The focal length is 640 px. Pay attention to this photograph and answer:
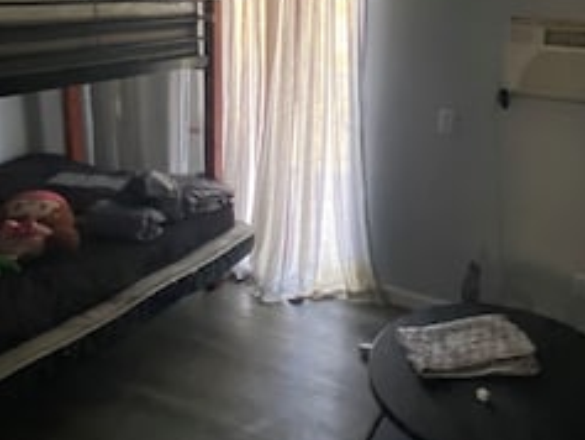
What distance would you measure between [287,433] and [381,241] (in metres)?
1.24

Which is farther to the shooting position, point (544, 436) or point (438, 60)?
point (438, 60)

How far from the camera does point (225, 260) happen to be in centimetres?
331

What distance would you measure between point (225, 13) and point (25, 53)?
125 centimetres

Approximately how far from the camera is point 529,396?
2135mm

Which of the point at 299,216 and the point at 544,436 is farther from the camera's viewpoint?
the point at 299,216

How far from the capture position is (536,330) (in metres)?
2.48

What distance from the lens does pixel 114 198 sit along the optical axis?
3353mm

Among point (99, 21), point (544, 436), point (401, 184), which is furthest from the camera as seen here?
point (401, 184)

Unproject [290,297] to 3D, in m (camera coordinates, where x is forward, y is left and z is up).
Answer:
(3.74, -0.02, -0.42)

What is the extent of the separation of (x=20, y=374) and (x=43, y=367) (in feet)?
0.27

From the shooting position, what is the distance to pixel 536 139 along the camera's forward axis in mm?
2936

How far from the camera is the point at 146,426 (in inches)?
111

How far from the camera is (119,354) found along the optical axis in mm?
3291

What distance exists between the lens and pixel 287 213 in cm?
368

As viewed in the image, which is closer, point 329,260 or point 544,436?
point 544,436

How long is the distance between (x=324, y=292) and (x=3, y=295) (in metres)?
1.69

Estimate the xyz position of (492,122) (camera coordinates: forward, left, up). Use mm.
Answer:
(3035, -1007, 486)

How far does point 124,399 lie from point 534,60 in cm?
235

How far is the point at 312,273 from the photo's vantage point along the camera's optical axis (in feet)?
12.3

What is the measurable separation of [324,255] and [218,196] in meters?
0.75

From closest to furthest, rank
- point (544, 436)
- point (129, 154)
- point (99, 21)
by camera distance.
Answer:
point (544, 436) < point (99, 21) < point (129, 154)

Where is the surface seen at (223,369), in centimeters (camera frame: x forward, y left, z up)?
(316, 28, -67)
